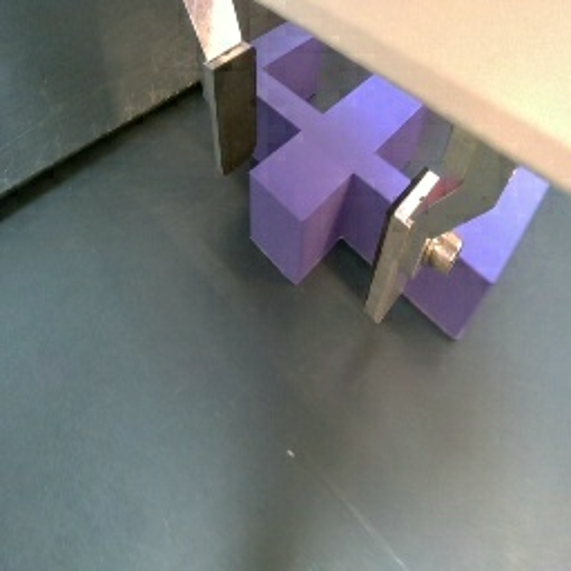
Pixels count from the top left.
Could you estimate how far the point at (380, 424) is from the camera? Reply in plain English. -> It's 13.0 cm away.
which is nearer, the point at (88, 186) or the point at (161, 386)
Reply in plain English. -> The point at (161, 386), it seems.
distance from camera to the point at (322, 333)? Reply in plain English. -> I'd estimate 14.7 cm.
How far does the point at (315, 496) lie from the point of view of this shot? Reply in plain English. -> Approximately 11.7 cm.
